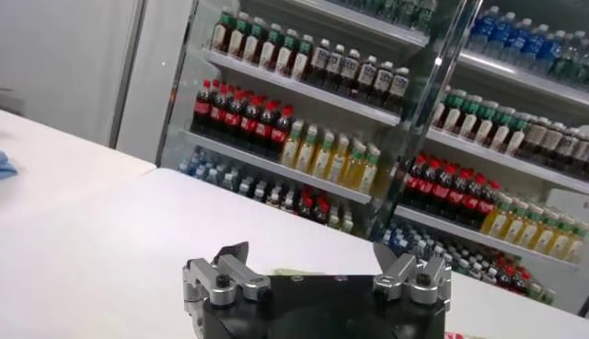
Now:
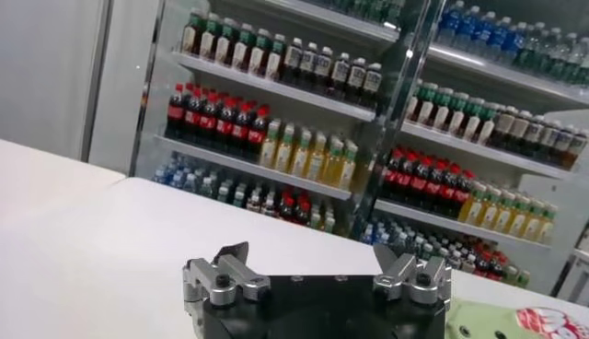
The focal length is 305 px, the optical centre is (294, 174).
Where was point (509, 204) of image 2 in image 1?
[536, 218]
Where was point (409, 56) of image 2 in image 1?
[438, 62]
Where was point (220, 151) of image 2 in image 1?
[243, 148]
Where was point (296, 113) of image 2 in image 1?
[320, 114]
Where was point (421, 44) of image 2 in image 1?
[452, 50]
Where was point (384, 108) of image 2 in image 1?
[409, 113]
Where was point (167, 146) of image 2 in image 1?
[192, 141]
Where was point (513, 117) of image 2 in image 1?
[545, 128]
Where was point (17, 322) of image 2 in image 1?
[61, 294]
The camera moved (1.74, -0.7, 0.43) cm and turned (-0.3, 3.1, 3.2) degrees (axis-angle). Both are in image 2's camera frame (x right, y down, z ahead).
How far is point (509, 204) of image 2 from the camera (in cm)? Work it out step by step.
Match in image 1: (536, 218)
Lens distortion: small
Corrected for the turn = (536, 218) rotated by (0.3, -3.1, -3.2) degrees = (512, 202)
Disparity in x = 512 - 509 = 3 px, too small to triangulate
Depth by eye ~ 139.1 cm
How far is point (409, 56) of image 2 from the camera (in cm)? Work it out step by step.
Match in image 1: (438, 62)
Lens distortion: small
Corrected for the turn = (438, 62) rotated by (0.3, -3.1, -3.2) degrees = (412, 56)
Disparity in x = 412 - 409 = 3 px, too small to triangulate
Depth by eye ~ 116.2 cm
